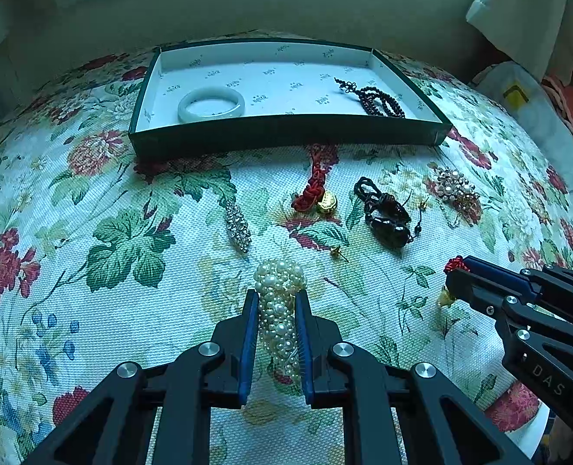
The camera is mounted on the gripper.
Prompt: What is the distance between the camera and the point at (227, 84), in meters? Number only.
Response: 0.281

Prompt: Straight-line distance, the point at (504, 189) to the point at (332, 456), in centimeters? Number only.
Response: 35.6

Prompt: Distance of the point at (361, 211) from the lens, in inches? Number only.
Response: 8.1

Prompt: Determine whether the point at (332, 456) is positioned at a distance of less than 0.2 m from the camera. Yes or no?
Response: yes

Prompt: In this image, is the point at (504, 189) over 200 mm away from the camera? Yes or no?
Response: yes

